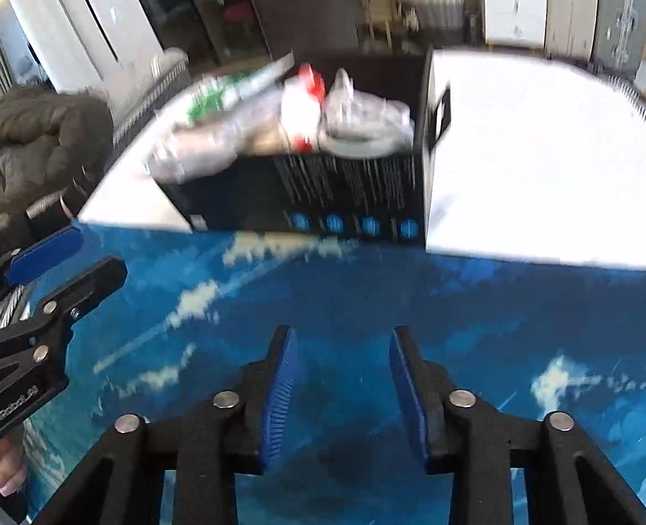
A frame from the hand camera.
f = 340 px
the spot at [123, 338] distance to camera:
8.6 inches
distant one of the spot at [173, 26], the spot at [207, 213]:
the spot at [173, 26]
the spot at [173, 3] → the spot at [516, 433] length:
90.0 inches
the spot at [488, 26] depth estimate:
47.0 inches
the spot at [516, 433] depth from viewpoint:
2.5 inches
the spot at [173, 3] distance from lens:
55.9 inches
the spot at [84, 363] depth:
8.4 inches
